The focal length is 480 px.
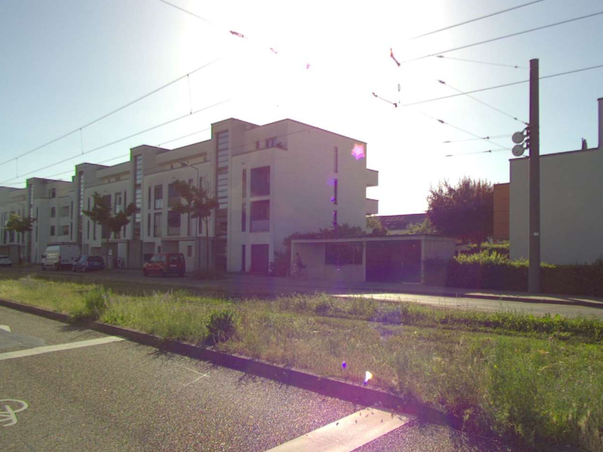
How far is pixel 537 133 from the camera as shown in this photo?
20.1 m

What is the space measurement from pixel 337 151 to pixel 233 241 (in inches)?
488

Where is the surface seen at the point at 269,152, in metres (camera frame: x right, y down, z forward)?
(-2.49, -5.67, 38.49)

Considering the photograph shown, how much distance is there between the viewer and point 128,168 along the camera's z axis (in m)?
58.7

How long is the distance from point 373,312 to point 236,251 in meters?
30.6

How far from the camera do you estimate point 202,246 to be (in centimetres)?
3960

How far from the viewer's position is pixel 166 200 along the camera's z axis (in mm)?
49352

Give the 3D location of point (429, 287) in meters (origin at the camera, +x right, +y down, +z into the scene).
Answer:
(6.45, 3.03, 23.60)

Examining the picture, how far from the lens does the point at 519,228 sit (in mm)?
24330

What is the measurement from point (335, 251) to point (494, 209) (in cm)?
1232

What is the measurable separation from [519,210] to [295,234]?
16321 millimetres

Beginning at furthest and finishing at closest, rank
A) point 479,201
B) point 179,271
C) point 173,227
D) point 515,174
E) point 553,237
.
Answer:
point 173,227 → point 179,271 → point 479,201 → point 515,174 → point 553,237

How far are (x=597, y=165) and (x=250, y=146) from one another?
28.0 m

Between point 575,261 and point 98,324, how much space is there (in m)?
21.6

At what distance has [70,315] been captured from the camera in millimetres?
10424

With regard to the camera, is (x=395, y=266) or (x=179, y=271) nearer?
(x=395, y=266)

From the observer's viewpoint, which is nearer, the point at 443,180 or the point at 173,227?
the point at 443,180

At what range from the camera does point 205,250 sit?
39810mm

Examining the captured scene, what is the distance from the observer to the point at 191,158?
49287 mm

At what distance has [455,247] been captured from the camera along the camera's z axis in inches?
1028

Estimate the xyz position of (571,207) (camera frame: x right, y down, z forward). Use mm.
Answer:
(13237, -880, 22588)

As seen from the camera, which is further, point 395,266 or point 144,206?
point 144,206

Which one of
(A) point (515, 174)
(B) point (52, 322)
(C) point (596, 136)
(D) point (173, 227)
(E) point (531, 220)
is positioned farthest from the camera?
(D) point (173, 227)
